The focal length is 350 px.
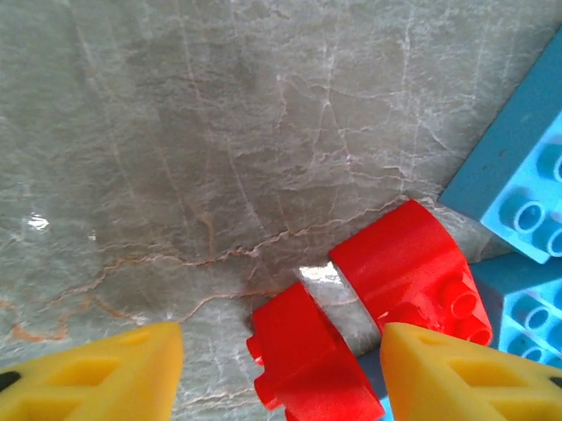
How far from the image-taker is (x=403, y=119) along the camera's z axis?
3.94 inches

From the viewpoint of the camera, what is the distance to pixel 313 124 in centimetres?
9.5

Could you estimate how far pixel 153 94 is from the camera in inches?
3.31

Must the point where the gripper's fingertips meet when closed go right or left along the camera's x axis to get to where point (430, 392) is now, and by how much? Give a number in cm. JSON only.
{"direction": "right", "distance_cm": 2.9}

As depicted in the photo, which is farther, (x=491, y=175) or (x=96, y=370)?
(x=491, y=175)

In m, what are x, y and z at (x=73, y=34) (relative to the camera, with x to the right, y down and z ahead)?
(-0.046, -0.040, 0.077)

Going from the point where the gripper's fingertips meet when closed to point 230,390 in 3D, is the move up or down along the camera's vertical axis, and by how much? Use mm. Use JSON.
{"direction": "down", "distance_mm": 28}

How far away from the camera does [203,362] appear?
0.114 m

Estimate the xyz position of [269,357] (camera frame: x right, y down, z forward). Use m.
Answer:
(-0.002, 0.039, 0.091)

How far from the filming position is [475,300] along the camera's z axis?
0.321 feet

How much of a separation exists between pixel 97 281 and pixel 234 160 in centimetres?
5.2

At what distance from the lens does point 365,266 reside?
3.98 inches

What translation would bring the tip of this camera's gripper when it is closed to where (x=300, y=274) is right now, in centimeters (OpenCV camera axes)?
(0.6, -1.5, 1.7)

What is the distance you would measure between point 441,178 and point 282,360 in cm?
7.4

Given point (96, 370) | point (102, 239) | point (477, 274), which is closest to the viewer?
point (96, 370)

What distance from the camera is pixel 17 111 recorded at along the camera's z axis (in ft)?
0.260

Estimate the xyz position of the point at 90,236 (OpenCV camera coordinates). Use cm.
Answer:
(-5.0, 0.7, 9.2)

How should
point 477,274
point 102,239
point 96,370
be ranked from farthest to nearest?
1. point 477,274
2. point 102,239
3. point 96,370

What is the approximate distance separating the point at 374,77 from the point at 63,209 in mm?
90

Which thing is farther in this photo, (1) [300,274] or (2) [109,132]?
(1) [300,274]

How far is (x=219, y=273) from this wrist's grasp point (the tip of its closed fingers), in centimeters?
2.7

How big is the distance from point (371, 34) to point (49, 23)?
0.250ft

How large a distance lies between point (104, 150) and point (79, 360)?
0.159 feet

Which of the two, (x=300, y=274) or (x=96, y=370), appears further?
(x=300, y=274)

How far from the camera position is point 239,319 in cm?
11.1

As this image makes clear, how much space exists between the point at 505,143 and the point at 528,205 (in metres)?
0.020

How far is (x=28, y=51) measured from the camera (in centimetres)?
7.6
